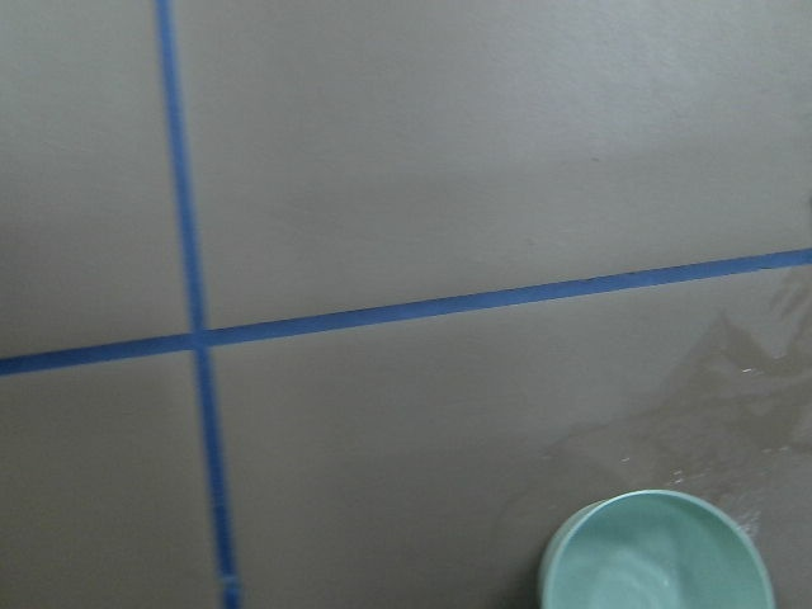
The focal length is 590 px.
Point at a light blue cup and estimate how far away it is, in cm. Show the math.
Location: (643, 548)
Endpoints: (547, 549), (755, 549)
Span in the image = 755 - 547 = 208 px
Actual span ≈ 12.1 cm
Depth = focal length · actual span / span in the image = 590 · 12.1 / 208 = 34.3 cm
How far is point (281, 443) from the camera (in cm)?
31.6
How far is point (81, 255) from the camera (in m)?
0.317
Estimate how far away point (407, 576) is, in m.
0.312
